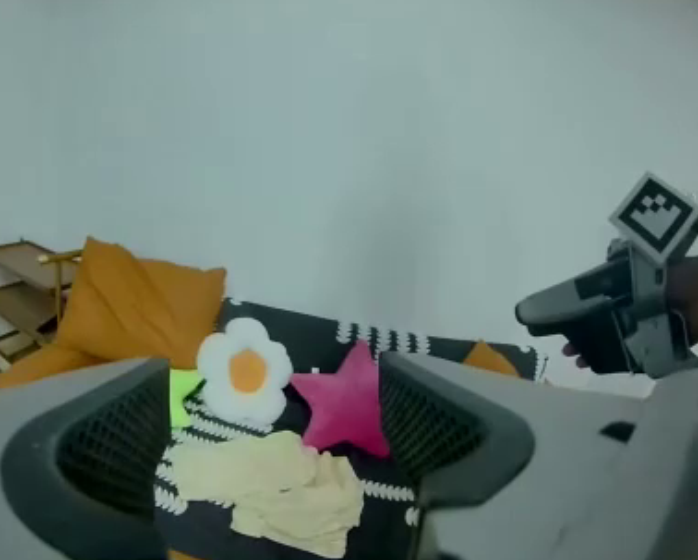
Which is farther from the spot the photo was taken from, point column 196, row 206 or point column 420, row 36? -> Point column 196, row 206 sits farther back.
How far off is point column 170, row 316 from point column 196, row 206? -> About 43.6 centimetres apart.
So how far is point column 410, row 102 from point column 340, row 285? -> Close to 70.2 centimetres.
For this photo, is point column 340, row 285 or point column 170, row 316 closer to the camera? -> Point column 170, row 316 is closer.
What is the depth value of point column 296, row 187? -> Close to 92.7 centimetres.
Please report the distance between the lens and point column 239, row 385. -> Depth: 89.2 centimetres.
